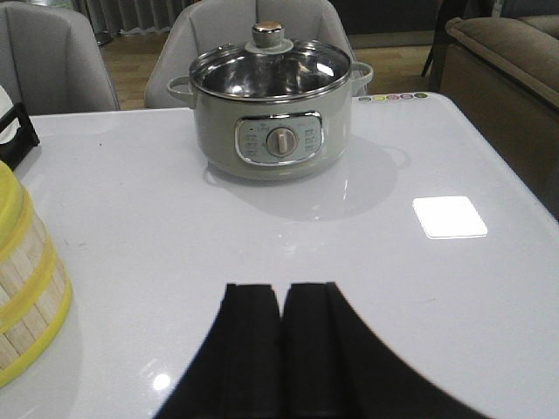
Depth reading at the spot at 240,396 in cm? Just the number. 7.6
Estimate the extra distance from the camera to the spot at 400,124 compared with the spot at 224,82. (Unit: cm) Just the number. 14.7
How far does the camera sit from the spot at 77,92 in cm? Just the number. 90.4
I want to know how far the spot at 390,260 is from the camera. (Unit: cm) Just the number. 50.0
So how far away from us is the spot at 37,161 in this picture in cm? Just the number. 71.7
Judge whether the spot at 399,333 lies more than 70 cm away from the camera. no
